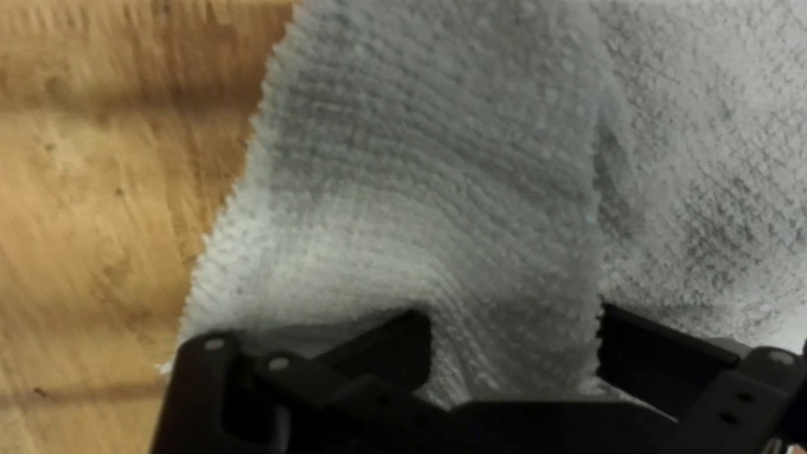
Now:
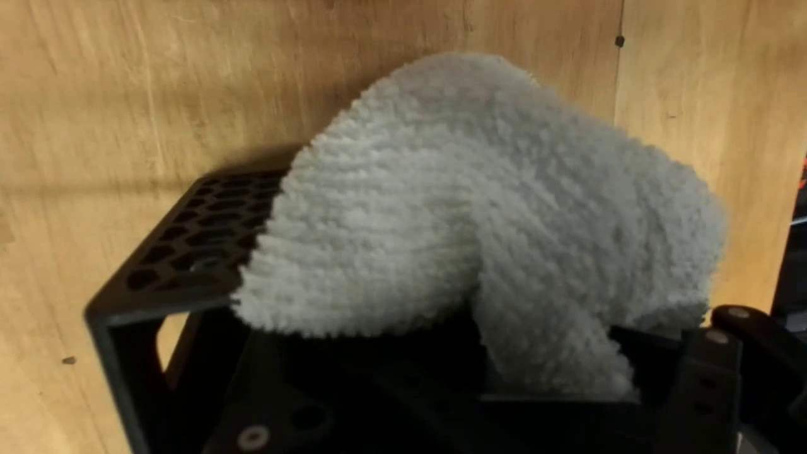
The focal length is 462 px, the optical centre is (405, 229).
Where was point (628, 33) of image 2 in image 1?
out of view
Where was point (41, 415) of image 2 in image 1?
out of view
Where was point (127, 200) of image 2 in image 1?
out of view
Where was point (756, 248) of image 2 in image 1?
out of view
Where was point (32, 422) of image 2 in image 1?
out of view
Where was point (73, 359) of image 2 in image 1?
out of view
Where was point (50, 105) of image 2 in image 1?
out of view
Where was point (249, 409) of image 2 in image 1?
on the gripper
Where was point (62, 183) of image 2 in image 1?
out of view
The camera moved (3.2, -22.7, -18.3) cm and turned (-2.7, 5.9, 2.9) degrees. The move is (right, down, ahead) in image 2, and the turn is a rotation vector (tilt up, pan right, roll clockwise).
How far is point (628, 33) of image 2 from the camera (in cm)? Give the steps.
Match in image 1: out of view, so can't triangulate
Estimated depth ≈ 24.6 cm
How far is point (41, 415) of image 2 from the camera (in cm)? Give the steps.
Match in image 1: out of view, so can't triangulate
Estimated depth ≈ 24.3 cm
